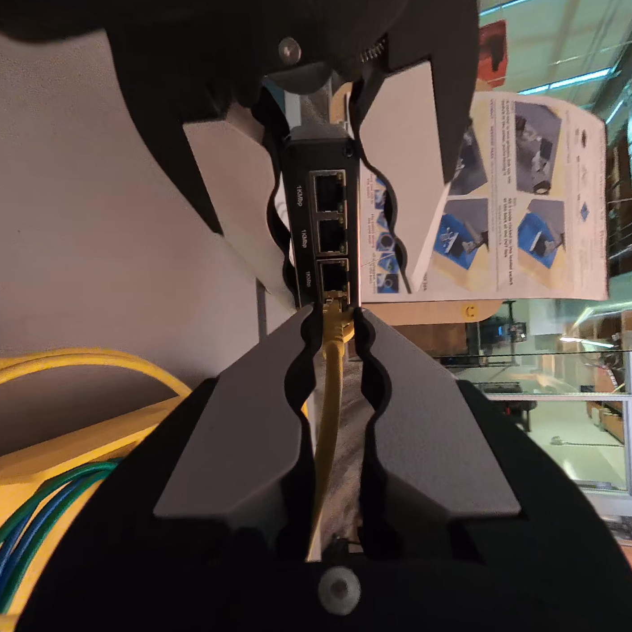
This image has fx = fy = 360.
Q: Could you check if the spot at [22, 53] is closer to the camera than 20 inches? Reply YES or NO.
A: YES.
Q: How far off is the spot at [68, 370] from whoever took this picture? (in inches)
A: 12 inches.
Q: Quick check: how far is the spot at [68, 370] from the spot at [622, 298]? (in inches)
A: 223 inches.
Q: Estimate, in the real 3D scene, the distance from the spot at [443, 75] to the spot at [262, 19]. (in inches)
A: 2 inches.
